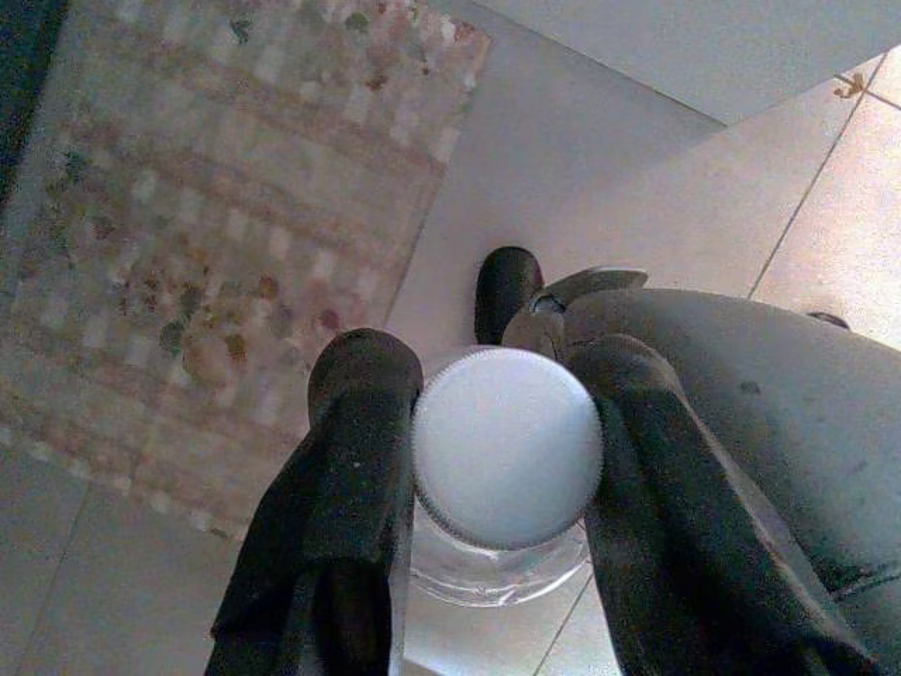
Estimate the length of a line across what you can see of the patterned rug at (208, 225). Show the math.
True span ≈ 38.7 cm
Edge pixels: (54, 165), (392, 298)
Apparent span = √((392 − 54)² + (298 − 165)²) = 363 px
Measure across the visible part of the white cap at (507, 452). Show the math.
True span ≈ 2.7 cm
Edge pixels: (507, 348), (507, 548)
Apparent span = 548 − 348 = 200 px
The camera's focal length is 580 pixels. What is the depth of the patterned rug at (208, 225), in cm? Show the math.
Depth = focal length × true span / apparent span = 580 × 38.7 / 363 = 61.8 cm
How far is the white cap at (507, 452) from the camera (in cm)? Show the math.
Depth = focal length × true span / apparent span = 580 × 2.7 / 200 = 7.8 cm
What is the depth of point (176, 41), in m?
0.58
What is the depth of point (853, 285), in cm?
60.3
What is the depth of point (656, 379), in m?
0.08
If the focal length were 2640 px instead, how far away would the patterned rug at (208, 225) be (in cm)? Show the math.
Depth = focal length × true span / apparent span = 2640 × 38.7 / 363 = 281.5 cm
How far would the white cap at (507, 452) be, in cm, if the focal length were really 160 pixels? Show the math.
Depth = focal length × true span / apparent span = 160 × 2.7 / 200 = 2.2 cm
